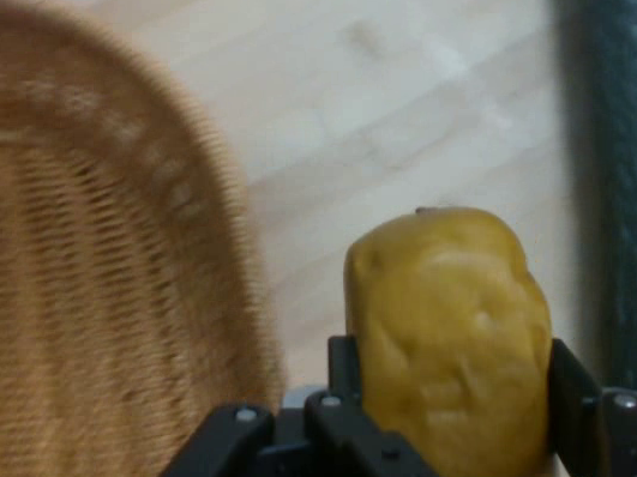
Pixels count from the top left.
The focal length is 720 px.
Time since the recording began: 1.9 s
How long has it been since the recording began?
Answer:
1.9 s
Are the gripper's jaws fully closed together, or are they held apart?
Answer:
Held apart, around an object
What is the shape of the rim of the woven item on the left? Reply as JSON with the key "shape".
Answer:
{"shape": "curved"}
which one closer to camera, the potato at x=450, y=339 or the spot at x=396, y=89? Use a full sentence.
Answer:
Of the potato at x=450, y=339 and the spot at x=396, y=89, the lower depth value goes to the potato.
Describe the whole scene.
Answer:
A black gripper holds a lumpy, yellow-brown object that looks like a potato above a pale wooden surface. A tan woven basket is on the left, and something dark blue-green runs along the right edge.
